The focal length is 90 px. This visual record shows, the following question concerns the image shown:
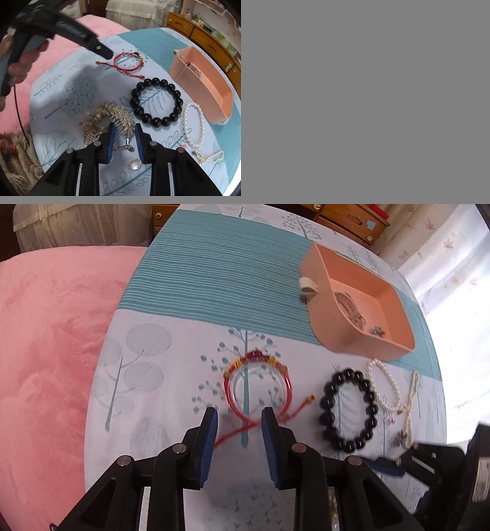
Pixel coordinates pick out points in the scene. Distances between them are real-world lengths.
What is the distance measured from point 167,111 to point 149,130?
0.145ft

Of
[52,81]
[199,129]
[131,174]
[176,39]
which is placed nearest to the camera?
[131,174]

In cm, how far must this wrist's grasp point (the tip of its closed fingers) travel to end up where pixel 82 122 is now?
6.8

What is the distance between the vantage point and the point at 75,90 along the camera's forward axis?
15.7 cm

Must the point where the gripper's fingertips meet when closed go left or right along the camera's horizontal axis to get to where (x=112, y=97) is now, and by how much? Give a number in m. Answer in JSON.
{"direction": "left", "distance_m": 0.020}

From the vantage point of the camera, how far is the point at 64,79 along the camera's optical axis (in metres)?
0.17

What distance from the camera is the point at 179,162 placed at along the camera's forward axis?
51 mm

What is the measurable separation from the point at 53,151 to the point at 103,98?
0.13m

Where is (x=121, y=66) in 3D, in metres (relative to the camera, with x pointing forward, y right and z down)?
(0.180, -0.005, -0.078)

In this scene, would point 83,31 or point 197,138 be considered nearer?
point 83,31

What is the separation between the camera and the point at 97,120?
13.1cm

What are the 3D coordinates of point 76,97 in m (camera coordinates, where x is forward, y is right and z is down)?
(0.151, -0.087, -0.012)

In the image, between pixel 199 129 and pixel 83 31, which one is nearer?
pixel 83 31

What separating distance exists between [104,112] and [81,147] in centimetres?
6.6

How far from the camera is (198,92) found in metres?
0.13

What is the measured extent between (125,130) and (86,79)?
0.12 metres

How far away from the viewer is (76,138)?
0.12 metres

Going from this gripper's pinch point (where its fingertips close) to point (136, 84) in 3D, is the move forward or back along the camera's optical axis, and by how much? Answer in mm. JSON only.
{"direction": "forward", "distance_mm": 22}

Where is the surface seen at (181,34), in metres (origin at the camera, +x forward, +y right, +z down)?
(0.621, 0.596, -0.731)

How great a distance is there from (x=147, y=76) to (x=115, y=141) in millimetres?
129

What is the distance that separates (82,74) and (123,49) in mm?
122

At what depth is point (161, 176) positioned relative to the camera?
42 mm

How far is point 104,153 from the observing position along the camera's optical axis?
68 mm

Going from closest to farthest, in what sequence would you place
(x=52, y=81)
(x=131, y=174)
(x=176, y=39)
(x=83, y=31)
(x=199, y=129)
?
(x=83, y=31)
(x=131, y=174)
(x=199, y=129)
(x=52, y=81)
(x=176, y=39)

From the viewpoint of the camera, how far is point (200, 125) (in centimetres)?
12.8

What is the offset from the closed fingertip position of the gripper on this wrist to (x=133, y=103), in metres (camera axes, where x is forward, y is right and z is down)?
(0.006, 0.012, -0.036)

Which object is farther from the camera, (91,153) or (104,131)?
(104,131)
